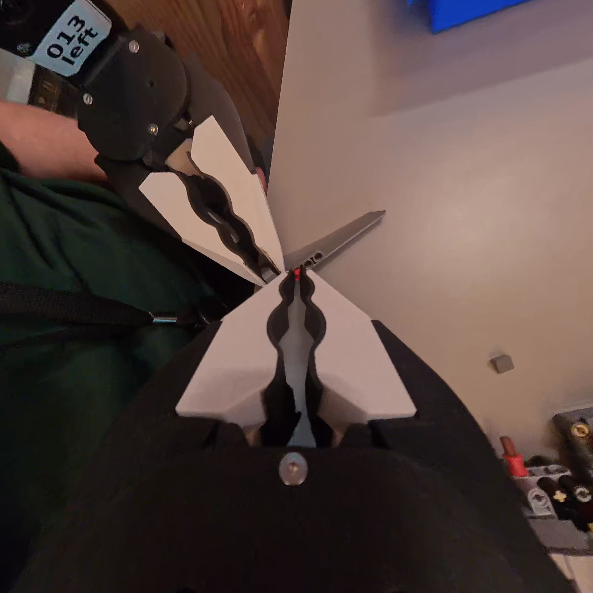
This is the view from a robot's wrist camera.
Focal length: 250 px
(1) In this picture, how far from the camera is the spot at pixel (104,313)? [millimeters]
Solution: 152mm.
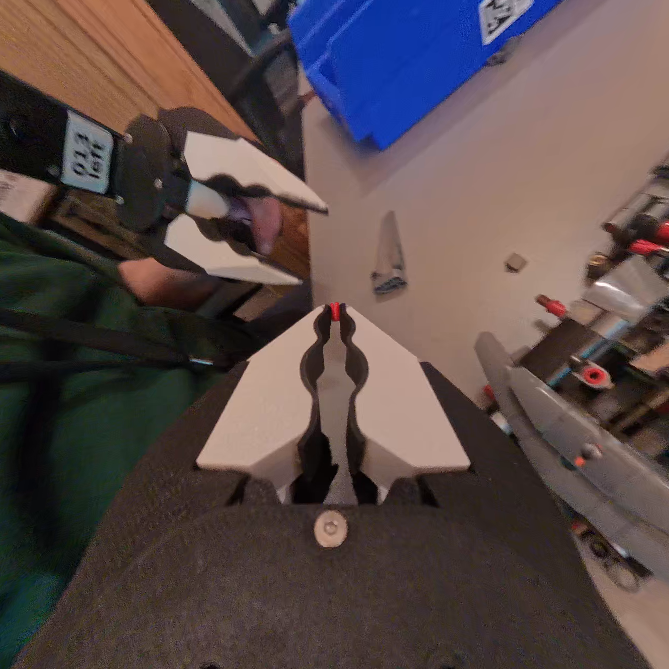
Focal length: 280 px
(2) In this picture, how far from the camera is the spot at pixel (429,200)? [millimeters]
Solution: 235mm.
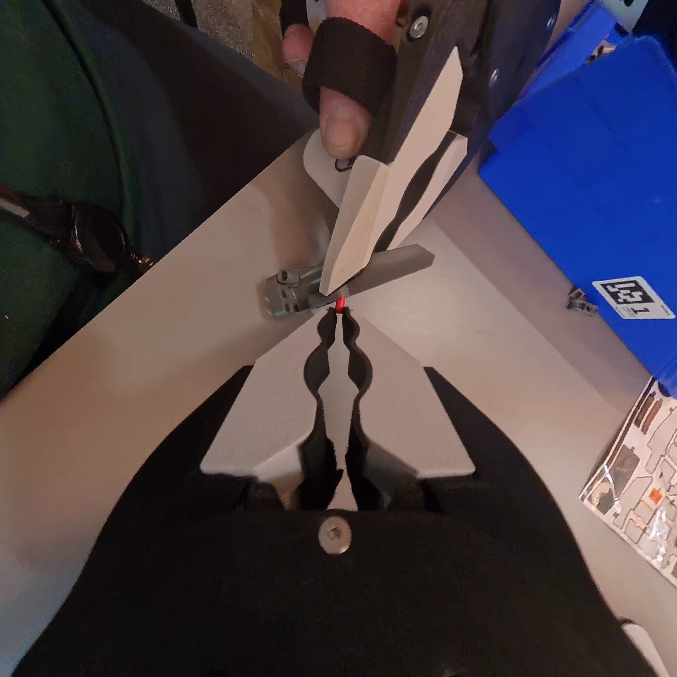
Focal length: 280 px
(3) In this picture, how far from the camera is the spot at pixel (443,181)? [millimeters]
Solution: 151mm.
